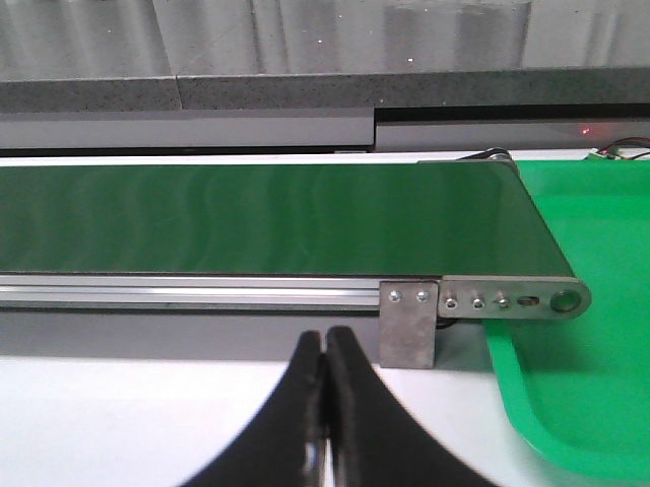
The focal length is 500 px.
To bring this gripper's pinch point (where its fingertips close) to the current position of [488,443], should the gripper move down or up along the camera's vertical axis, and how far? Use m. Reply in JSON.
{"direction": "down", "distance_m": 0.082}

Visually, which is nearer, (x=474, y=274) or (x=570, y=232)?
(x=474, y=274)

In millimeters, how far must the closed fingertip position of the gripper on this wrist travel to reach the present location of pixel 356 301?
177

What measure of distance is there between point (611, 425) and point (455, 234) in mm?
133

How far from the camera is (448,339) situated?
1.100 ft

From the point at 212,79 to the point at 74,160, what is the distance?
0.648 ft

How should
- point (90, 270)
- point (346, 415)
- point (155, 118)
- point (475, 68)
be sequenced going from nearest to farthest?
1. point (346, 415)
2. point (90, 270)
3. point (475, 68)
4. point (155, 118)

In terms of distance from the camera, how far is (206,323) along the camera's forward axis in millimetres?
359

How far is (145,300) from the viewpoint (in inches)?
11.93

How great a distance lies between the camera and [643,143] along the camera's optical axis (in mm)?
559

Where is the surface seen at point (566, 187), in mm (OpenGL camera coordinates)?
(231, 42, -475)

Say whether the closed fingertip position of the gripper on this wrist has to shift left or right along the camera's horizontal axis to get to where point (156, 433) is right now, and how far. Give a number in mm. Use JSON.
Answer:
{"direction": "left", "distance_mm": 96}

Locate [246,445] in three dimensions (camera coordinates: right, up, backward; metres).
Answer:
(-0.011, -0.030, -0.070)

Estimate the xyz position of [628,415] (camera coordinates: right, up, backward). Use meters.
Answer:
(0.168, -0.101, -0.277)

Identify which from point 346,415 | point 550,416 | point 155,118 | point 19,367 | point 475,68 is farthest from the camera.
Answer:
point 155,118

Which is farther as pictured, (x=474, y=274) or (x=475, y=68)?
(x=475, y=68)

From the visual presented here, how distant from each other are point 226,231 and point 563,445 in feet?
0.729

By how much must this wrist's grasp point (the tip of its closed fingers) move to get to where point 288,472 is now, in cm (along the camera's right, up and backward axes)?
(-0.7, 0.2, 5.3)

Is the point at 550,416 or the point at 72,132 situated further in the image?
the point at 72,132

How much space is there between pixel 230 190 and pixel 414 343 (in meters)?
0.177

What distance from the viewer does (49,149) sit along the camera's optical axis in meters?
0.616

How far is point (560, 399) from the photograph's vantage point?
28.8cm

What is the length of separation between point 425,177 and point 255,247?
0.149 metres

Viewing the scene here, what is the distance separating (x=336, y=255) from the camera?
30.2 cm

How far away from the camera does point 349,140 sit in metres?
0.594

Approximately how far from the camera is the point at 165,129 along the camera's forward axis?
0.593 m

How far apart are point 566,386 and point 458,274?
9.5 centimetres
